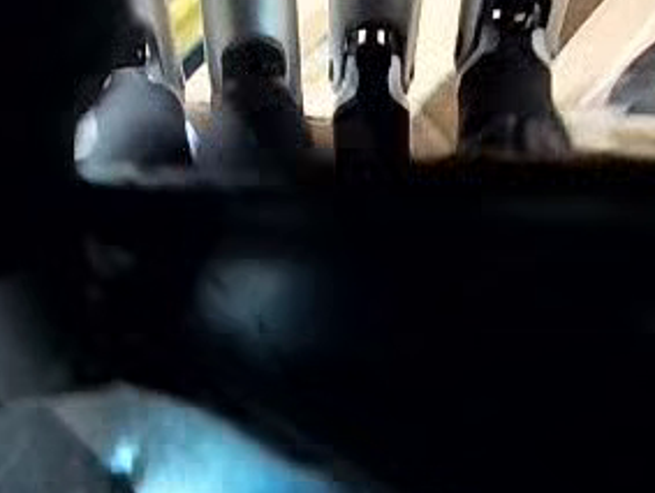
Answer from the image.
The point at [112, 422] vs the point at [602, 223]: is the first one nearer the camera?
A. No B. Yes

A. No

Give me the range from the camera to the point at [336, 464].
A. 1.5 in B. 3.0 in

B. 3.0 in

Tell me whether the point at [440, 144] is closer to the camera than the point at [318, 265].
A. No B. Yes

A. No

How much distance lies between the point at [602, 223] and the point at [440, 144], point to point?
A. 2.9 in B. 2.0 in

B. 2.0 in

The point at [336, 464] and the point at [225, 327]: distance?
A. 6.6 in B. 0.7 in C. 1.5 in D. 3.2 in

B. 0.7 in

